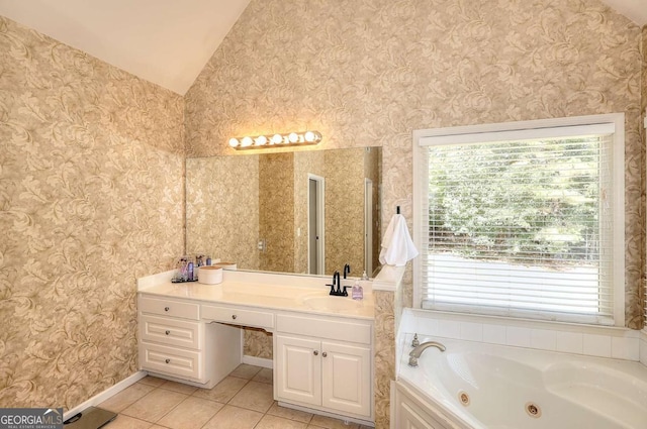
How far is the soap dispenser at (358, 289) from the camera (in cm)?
239.8
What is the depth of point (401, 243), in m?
2.24
